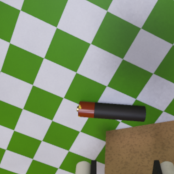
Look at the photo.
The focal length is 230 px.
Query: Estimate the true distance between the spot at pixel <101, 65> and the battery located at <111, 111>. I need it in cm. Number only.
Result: 3.1
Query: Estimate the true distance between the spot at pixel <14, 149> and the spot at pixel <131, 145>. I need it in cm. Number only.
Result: 9.4
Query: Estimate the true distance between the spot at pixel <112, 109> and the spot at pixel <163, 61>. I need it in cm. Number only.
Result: 4.5
